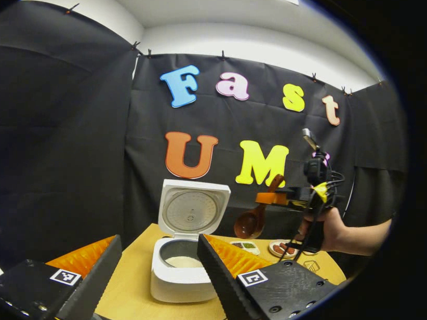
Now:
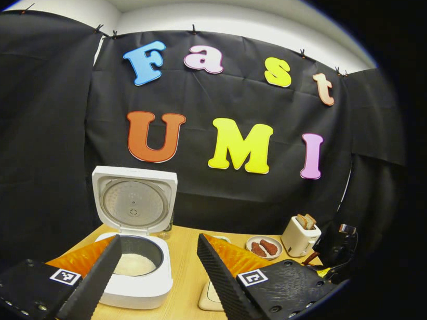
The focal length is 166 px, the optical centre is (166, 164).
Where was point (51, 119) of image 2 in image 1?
[95, 132]
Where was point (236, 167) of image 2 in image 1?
[258, 182]
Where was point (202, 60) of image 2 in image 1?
[231, 87]
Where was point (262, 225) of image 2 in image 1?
[281, 231]
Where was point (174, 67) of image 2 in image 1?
[207, 92]
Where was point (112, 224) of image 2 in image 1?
[168, 230]
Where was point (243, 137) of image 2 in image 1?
[265, 157]
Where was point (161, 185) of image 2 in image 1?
[218, 195]
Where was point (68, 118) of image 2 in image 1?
[110, 133]
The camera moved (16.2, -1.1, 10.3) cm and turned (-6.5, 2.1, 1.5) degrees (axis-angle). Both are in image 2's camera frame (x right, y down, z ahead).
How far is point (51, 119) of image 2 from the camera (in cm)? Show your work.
In image 1: (95, 132)
Lens distortion: too large to triangulate
Depth: about 63.5 cm
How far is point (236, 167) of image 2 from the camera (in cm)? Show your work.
In image 1: (258, 182)
Lens distortion: too large to triangulate
Depth: about 79.6 cm
